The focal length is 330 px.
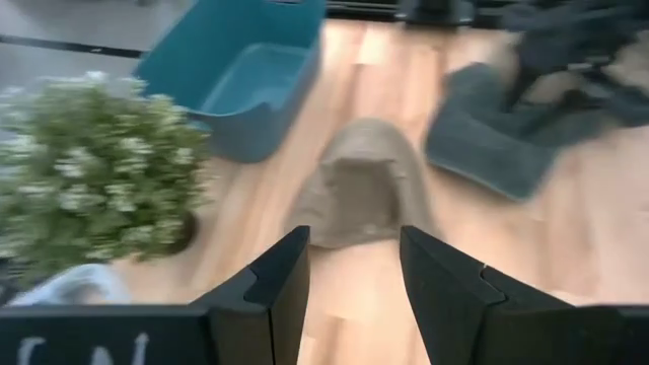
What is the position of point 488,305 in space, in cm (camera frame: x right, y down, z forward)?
(2.9, 2.1, 5.8)

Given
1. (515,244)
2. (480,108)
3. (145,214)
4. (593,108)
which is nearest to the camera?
(145,214)

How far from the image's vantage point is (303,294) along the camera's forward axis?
9.1cm

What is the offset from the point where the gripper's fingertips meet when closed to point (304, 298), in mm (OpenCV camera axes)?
(-16, 12, -18)

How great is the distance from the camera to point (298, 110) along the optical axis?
0.48 m

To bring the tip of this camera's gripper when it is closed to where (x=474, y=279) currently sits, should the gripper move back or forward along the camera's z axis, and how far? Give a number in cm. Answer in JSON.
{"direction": "back", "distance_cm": 4.2}

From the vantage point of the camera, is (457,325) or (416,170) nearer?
(457,325)

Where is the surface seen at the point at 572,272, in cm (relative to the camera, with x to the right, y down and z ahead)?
(26.1, 9.2, 34.6)

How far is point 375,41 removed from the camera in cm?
56.6

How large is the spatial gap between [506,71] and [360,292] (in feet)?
1.31

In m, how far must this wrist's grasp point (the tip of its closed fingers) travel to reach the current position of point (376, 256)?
0.27

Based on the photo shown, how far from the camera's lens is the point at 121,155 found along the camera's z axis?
242 mm

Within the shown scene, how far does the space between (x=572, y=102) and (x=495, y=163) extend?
0.314ft

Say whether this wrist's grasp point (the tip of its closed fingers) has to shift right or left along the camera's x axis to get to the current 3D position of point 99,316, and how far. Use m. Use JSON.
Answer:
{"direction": "left", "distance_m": 0.035}

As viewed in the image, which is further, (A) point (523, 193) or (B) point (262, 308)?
(A) point (523, 193)

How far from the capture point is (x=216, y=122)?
36.7 centimetres

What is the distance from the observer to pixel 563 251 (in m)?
0.36

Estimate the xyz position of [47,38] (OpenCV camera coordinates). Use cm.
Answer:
(-182.6, -96.5, 211.8)

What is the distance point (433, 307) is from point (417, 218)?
0.26 m

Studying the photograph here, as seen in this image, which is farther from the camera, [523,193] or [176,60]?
[176,60]

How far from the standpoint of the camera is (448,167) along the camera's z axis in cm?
40.2

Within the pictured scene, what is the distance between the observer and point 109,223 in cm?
24.7

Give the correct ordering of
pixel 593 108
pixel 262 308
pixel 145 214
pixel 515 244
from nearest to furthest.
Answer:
pixel 262 308 < pixel 145 214 < pixel 593 108 < pixel 515 244

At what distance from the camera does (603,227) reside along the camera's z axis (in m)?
0.37

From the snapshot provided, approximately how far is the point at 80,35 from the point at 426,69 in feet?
8.16

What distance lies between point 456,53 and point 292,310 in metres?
0.56

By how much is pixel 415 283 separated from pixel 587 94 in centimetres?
32.8
